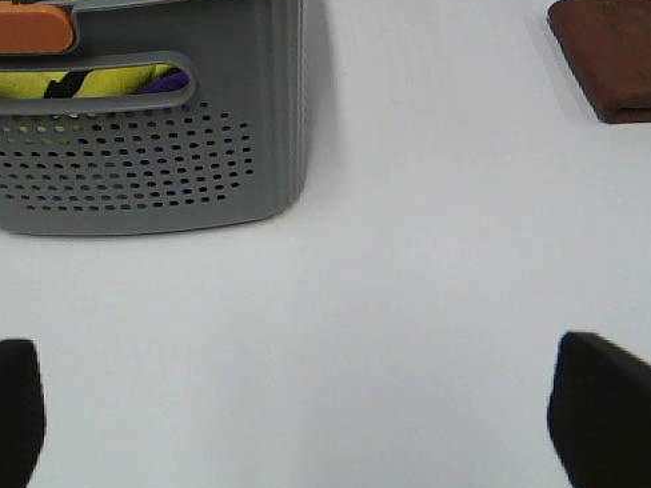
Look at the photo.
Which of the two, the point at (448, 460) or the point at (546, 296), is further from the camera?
point at (546, 296)

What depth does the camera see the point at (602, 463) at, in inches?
4.3

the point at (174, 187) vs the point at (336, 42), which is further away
point at (336, 42)

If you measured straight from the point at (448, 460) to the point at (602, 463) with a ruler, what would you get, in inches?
10.0

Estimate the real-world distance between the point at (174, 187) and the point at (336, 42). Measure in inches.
9.2

